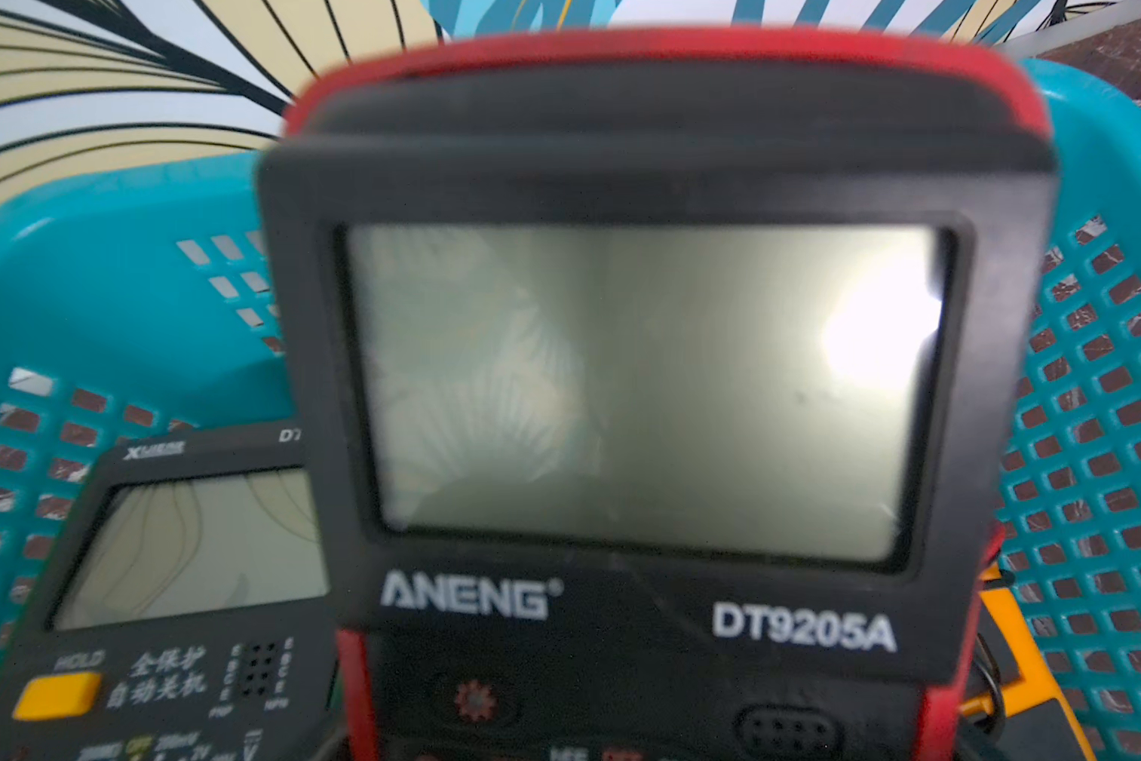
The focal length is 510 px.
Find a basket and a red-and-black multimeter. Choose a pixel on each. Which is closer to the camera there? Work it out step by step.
Basket: at (96, 323), depth ≈ 16.2 cm
Red-and-black multimeter: at (654, 266), depth ≈ 5.1 cm
Compare the depths: 5.1 < 16.2
Closer: red-and-black multimeter
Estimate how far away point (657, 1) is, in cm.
24.2
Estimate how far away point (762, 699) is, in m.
0.06
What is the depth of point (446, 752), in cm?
6.8
